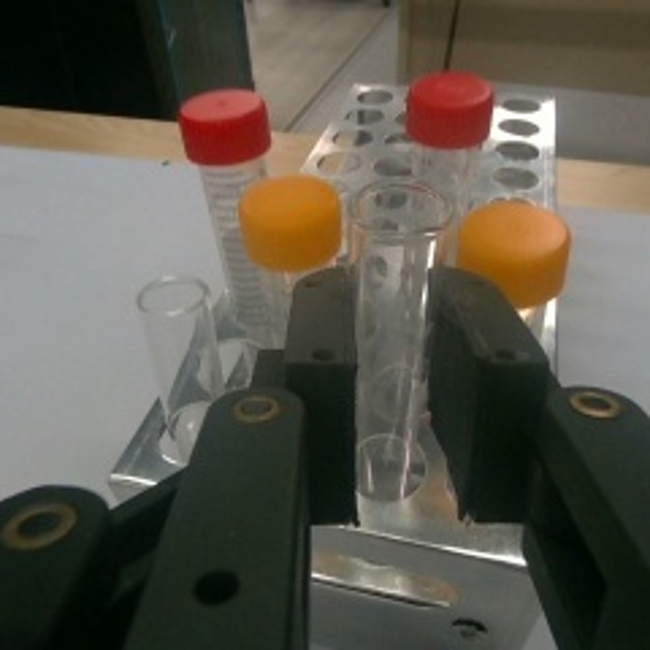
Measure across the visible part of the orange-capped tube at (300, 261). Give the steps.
Physical span ≈ 1.6 cm
Endpoints: (253, 261), (331, 261)
Span in the image = 331 − 253 = 78 px
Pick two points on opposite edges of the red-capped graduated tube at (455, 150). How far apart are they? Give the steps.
Physical span ≈ 1.6 cm
Endpoints: (413, 150), (480, 150)
Span in the image = 480 − 413 = 67 px
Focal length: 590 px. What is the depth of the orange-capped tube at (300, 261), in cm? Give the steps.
Depth = focal length × physical span ÷ span in the image = 590 × 1.6 ÷ 78 = 12.1 cm
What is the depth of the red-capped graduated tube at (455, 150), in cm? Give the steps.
Depth = focal length × physical span ÷ span in the image = 590 × 1.6 ÷ 67 = 14.1 cm
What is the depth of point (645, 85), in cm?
132.4
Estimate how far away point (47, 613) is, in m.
0.048
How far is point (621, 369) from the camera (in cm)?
25.8
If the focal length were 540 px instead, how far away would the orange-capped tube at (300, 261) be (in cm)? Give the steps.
Depth = focal length × physical span ÷ span in the image = 540 × 1.6 ÷ 78 = 11.1 cm
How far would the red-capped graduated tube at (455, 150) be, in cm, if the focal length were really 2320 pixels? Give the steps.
Depth = focal length × physical span ÷ span in the image = 2320 × 1.6 ÷ 67 = 55.4 cm
